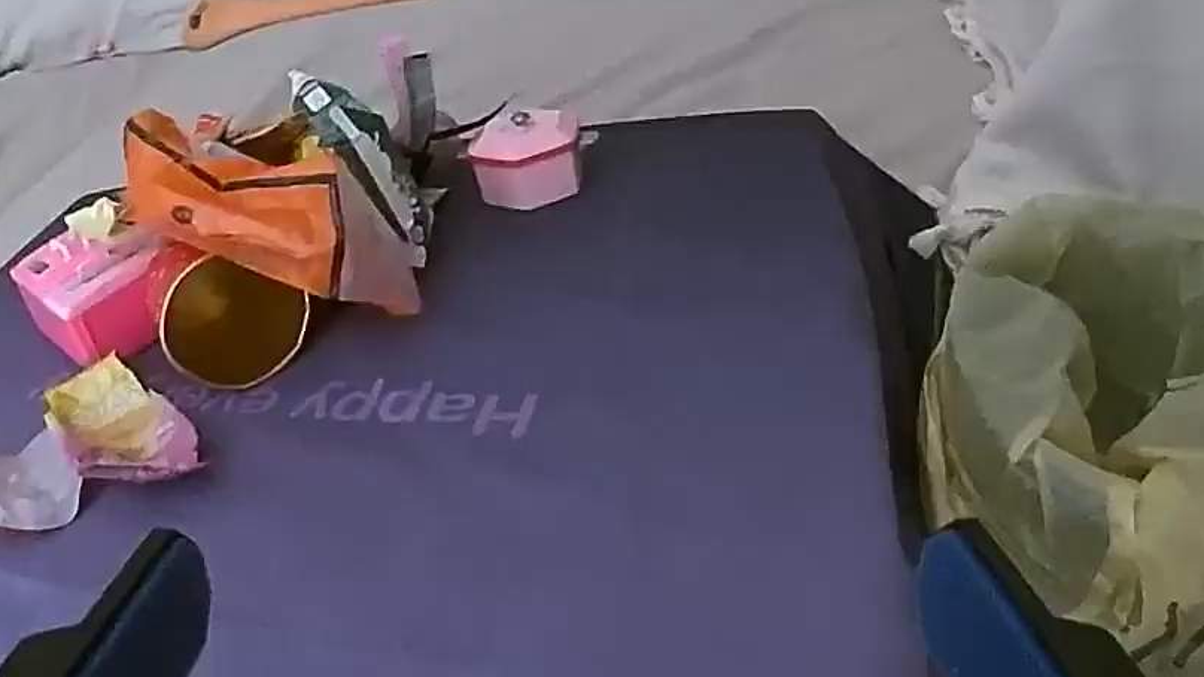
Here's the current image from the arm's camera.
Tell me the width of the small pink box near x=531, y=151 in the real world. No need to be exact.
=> 64 mm.
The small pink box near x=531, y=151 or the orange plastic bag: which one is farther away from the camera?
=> The small pink box.
